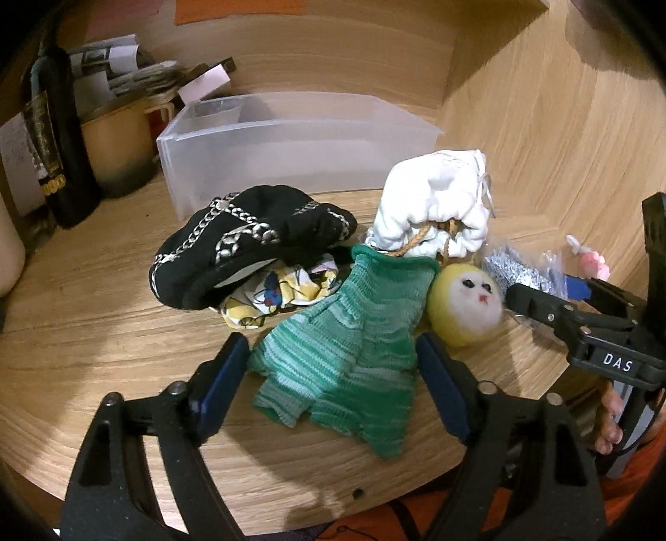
Input: In the actual world, the spot at 401,400 is how far from the spot at 318,227? Answer in millimeters. Roughly is fine.
Output: Roughly 91 mm in a straight line.
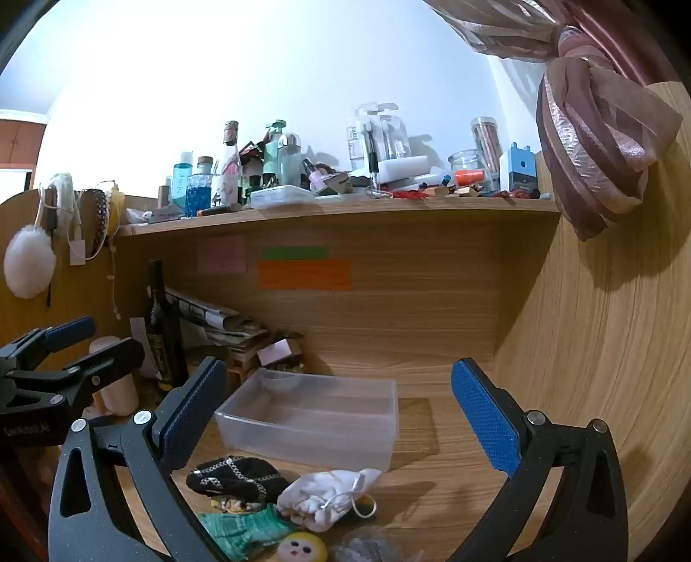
Input: In the actual world, the spot at 417,178 is how far from the spot at 212,292? Answer in millimeters. Roughly is fine.
Output: Roughly 524 mm in a straight line.
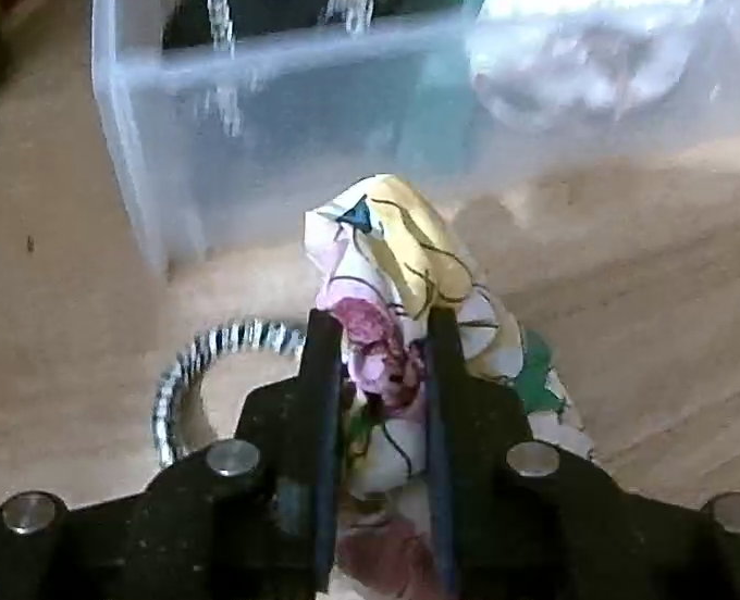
Input: In the actual world, the spot at 244,255 is how far from the spot at 237,240? Answer in millimeters. Roughly is fine.
Output: Roughly 5 mm in a straight line.
